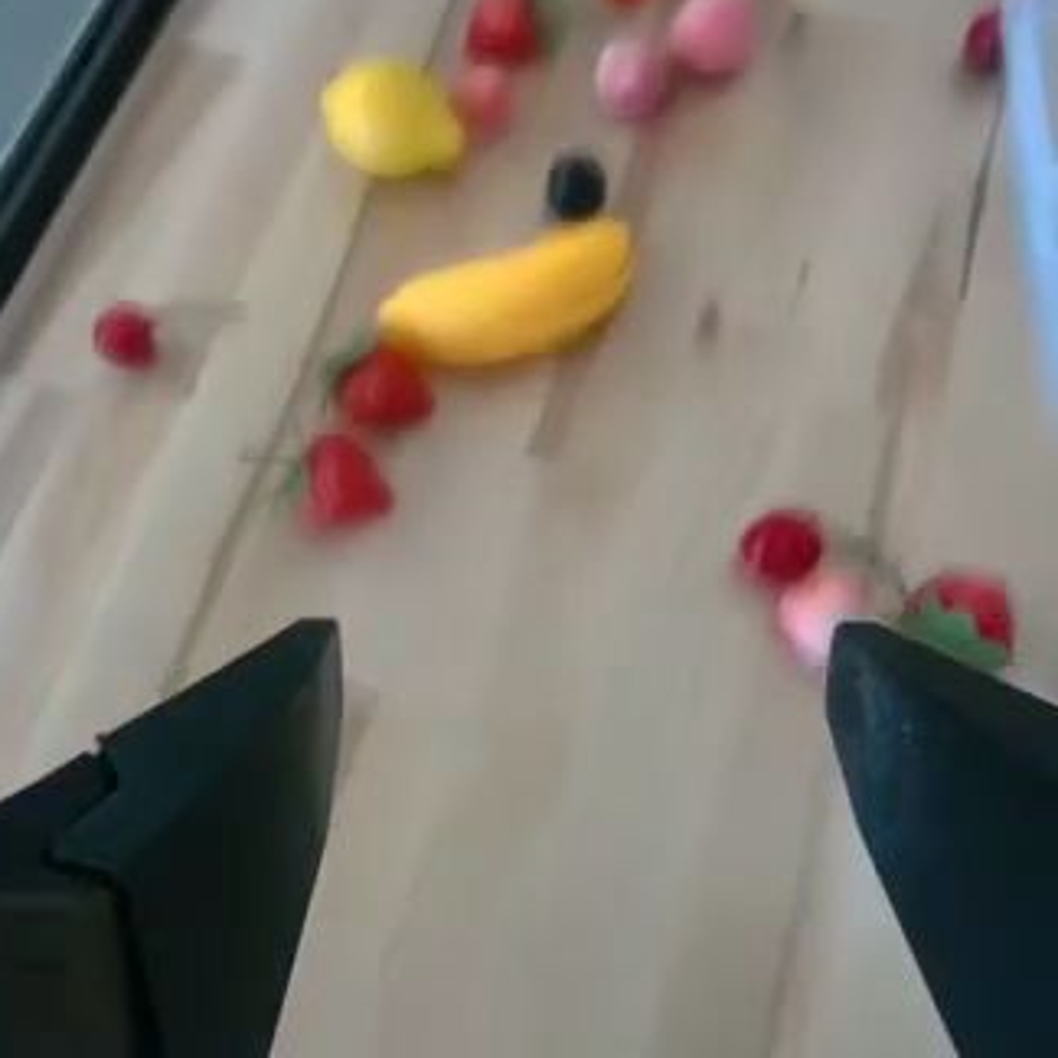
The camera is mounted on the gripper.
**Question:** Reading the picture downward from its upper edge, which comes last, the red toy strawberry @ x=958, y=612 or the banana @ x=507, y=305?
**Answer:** the red toy strawberry

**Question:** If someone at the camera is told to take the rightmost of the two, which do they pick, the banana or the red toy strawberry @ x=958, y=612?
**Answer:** the red toy strawberry

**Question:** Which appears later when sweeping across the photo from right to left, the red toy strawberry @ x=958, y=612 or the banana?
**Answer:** the banana

